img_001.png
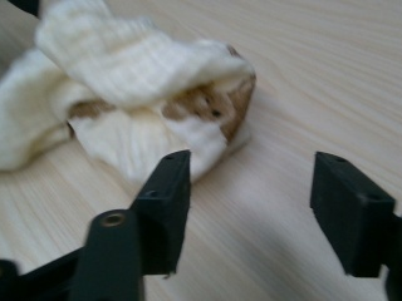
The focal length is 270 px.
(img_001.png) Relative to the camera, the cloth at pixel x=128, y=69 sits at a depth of 0.13 m.
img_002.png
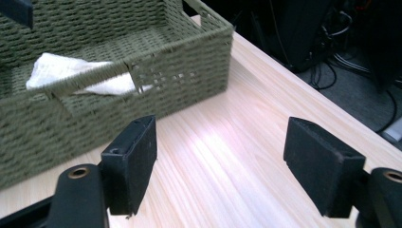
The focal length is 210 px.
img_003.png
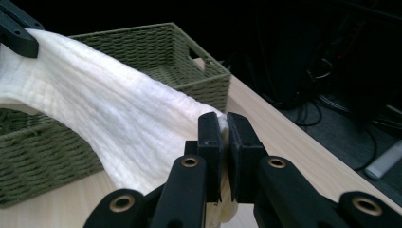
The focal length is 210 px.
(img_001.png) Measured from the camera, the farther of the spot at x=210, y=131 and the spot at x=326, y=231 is the spot at x=210, y=131.
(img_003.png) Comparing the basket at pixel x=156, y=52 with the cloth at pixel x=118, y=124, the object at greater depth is the basket.
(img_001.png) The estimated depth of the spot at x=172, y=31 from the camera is 0.24 m.
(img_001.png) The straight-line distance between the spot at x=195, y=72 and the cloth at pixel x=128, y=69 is 0.03 m.
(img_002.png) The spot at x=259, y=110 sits 0.34 m from the camera.
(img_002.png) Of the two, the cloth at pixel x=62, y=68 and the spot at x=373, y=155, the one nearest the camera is the spot at x=373, y=155.
